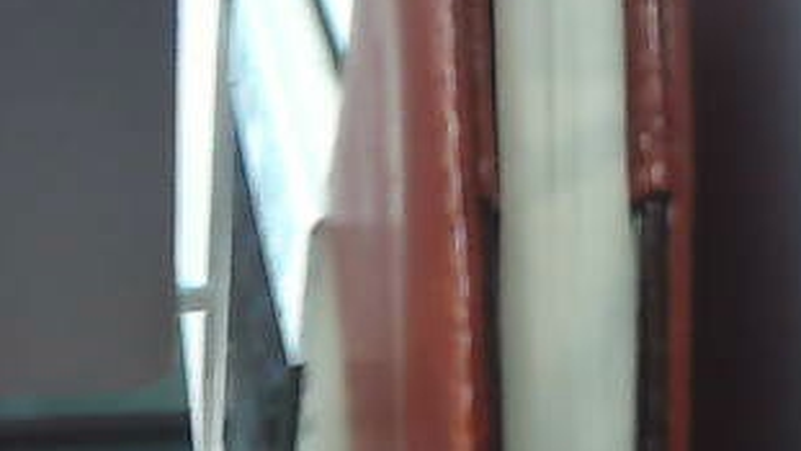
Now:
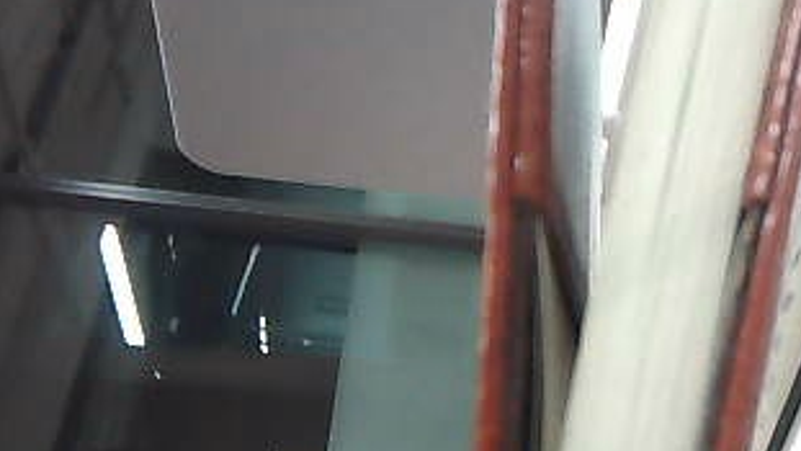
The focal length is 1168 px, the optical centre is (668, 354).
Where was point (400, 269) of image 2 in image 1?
out of view
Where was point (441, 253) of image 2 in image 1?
out of view
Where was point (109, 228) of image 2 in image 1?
out of view
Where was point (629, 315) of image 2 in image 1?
moved
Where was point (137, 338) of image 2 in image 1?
out of view
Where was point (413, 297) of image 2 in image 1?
out of view
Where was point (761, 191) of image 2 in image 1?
moved
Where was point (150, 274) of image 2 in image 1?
out of view
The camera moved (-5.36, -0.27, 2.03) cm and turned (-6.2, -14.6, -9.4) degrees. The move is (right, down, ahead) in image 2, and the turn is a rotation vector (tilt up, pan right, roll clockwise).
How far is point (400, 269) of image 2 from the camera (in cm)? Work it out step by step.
Match in image 1: out of view, so can't triangulate
Depth by eye: about 380.8 cm
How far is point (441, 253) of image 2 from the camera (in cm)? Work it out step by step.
Match in image 1: out of view, so can't triangulate
Depth by eye: about 384.4 cm
